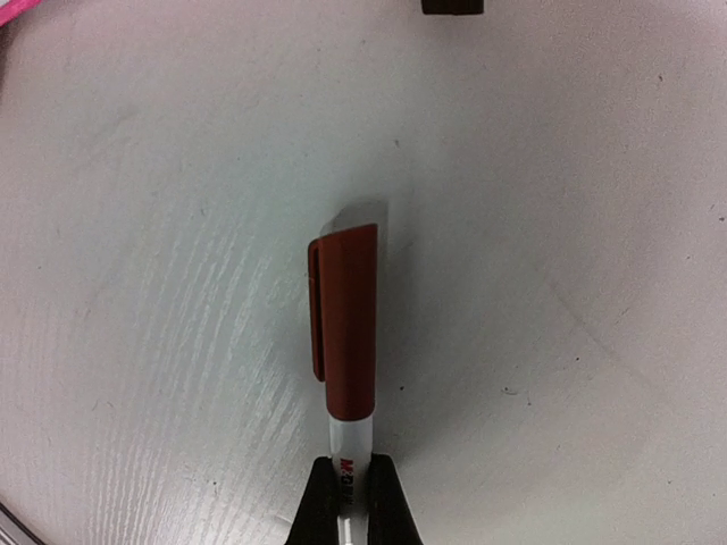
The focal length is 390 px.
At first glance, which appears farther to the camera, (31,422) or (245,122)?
(31,422)

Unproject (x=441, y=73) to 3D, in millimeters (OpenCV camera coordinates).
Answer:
(20, -47, 82)

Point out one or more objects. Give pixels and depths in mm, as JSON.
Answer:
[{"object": "red-brown cap", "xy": [348, 312], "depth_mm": 81}, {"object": "bench", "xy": [136, 227], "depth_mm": 98}]

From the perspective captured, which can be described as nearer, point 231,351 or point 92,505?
point 231,351

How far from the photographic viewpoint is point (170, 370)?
0.105m

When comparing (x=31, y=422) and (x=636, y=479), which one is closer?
(x=636, y=479)

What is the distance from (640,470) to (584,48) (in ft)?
0.423

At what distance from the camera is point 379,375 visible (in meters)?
0.097

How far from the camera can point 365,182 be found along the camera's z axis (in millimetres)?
89

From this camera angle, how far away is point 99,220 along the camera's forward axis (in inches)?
3.89

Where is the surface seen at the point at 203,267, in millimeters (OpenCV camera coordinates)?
(-40, -2, 97)

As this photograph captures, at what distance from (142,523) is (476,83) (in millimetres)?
193

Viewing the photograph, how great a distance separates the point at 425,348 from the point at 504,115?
0.060m

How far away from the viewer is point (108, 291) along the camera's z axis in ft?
0.337

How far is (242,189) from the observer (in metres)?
0.092

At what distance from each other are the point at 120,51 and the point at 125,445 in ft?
0.428

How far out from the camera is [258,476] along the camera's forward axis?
0.108m

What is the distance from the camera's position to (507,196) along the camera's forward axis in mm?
86
